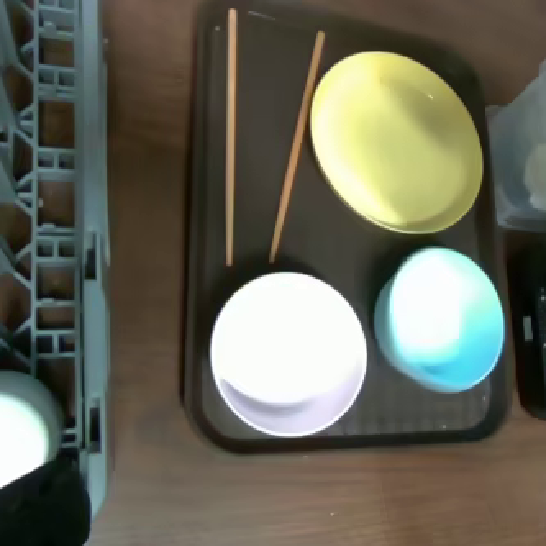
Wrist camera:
range to the light-blue bowl seen at (438, 309): 0.491 meters
forward reach from the fingertips to the white bowl seen at (289, 348): 0.298 meters
the white bowl seen at (289, 348) lateral side vs the fingertips: left
